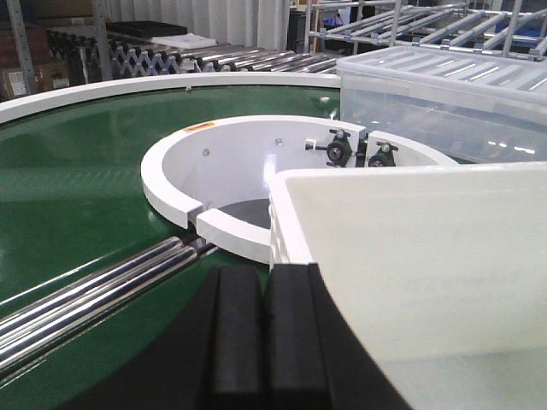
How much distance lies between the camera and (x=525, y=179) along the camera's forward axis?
1.253 ft

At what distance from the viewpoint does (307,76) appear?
1.644 m

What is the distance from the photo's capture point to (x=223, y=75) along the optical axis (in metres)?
1.664

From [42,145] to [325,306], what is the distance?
1111 millimetres

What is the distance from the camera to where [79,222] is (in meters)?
0.715

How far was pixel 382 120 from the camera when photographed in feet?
3.543

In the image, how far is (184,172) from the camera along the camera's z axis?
38.58 inches

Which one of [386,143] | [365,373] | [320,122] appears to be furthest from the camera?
[320,122]

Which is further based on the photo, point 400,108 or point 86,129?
point 86,129

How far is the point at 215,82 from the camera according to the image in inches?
65.25

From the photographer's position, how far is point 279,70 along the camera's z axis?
212.3 centimetres

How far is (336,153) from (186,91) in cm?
71.8

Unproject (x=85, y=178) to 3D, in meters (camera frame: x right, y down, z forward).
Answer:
(-0.371, -0.017, 0.878)

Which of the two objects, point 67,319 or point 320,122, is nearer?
point 67,319

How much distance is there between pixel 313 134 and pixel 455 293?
0.722 metres

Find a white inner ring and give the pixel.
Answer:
[171,184]

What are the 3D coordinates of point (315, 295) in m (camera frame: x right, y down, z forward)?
(0.012, 0.026, 0.101)

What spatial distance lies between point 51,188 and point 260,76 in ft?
3.341
